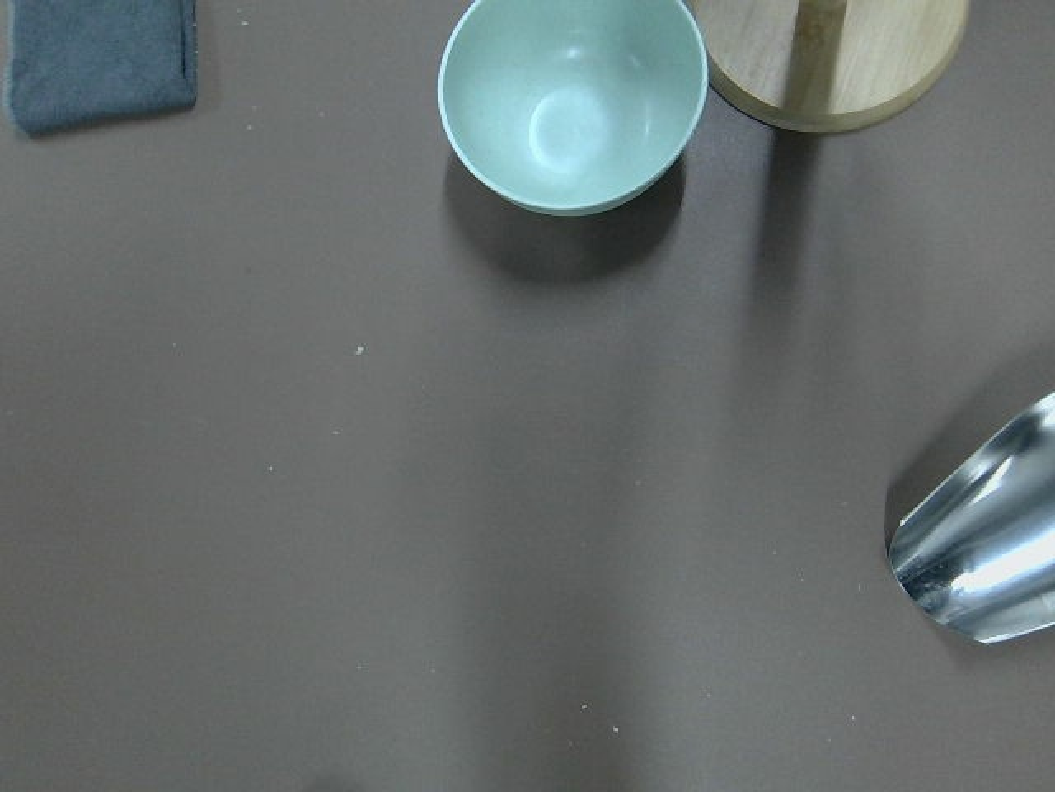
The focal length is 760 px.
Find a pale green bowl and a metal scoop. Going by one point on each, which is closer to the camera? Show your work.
Pale green bowl: at (572, 98), depth ~ 42.8 cm
Metal scoop: at (973, 553), depth ~ 36.9 cm
Compare the depths: 36.9 < 42.8
Closer to the camera: metal scoop
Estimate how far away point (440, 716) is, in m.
0.406
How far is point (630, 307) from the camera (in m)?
0.418
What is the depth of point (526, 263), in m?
0.429
